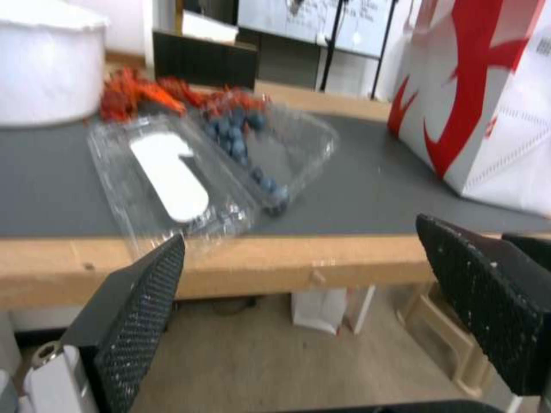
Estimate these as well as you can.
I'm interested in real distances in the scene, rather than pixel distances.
Pixel (326,246) and pixel (130,295) sit about 19.9cm from each other.
Looking at pixel (118,294) and the takeout bag at (488,97), what sits nearer the lens is pixel (118,294).
The distance of pixel (118,294) from the takeout bag at (488,97) is about 45.5cm.
Measured from the camera, pixel (326,246) is 25.7cm away.
Looking through the camera, pixel (499,178) is about 39.1cm away.
Relative to the camera, pixel (492,248) sits at a depth of 8.8cm.
Between pixel (130,295) and pixel (154,175), the lens is nearest to pixel (130,295).
